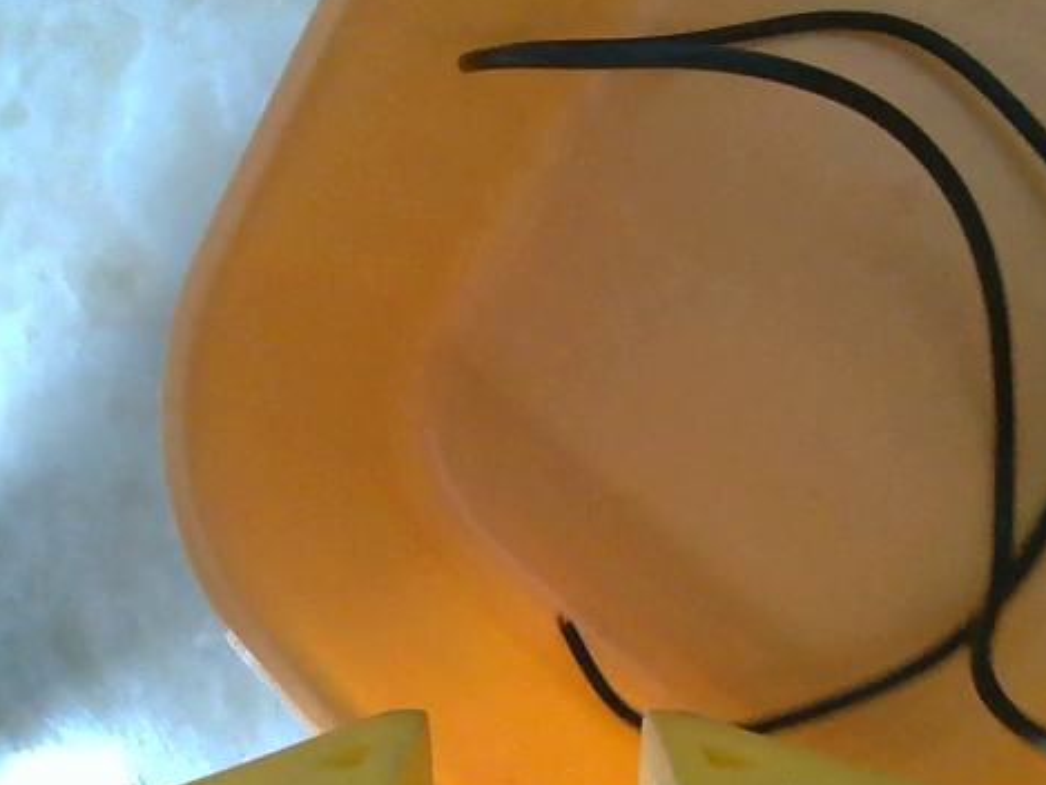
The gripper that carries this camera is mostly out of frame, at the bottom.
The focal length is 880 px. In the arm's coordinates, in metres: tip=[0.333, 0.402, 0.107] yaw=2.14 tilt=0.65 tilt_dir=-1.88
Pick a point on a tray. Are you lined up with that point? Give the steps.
Tray: at (286, 460)
Where the gripper would land, going straight down: (731, 617)
Offset right in the image ≈ -0.077 m
Offset up in the image ≈ 0.032 m
Image right, in the arm's axes = (cos(yaw), sin(yaw)) = (cos(2.14), sin(2.14)) = (-0.539, 0.842)
Image up, in the arm's axes = (-sin(yaw), cos(yaw)) = (-0.842, -0.539)
Move = offset right × image right + offset up × image up = -0.077 × (-0.539, 0.842) + 0.032 × (-0.842, -0.539) = (0.015, -0.082) m
New position = tip + move = (0.333, 0.402) + (0.015, -0.082) = (0.348, 0.320) m
Length of the move = √(0.015² + (-0.082)²) = 0.083 m
Lined up (within 0.02 m)? 0.083 ≥ 0.02, so no
